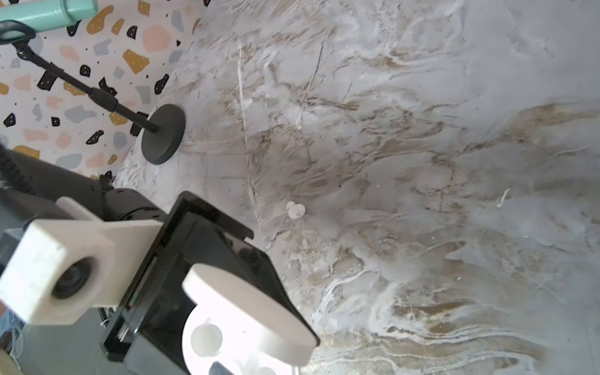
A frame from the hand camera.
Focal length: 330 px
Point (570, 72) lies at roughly 13.0in from the camera.
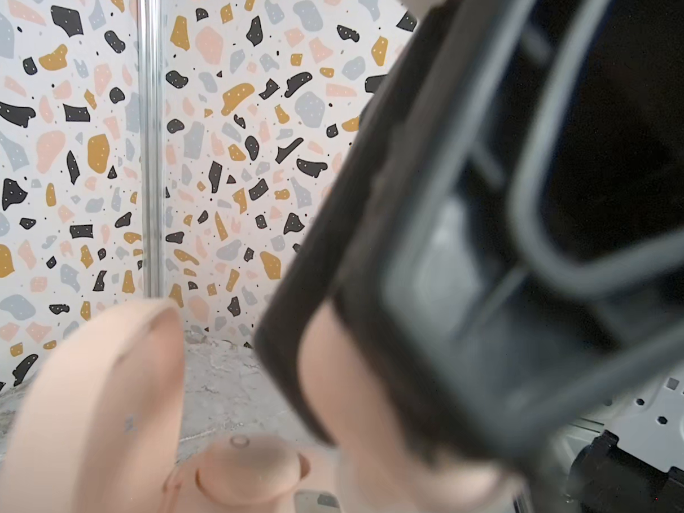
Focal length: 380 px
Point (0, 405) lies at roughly 17.1in from the camera.
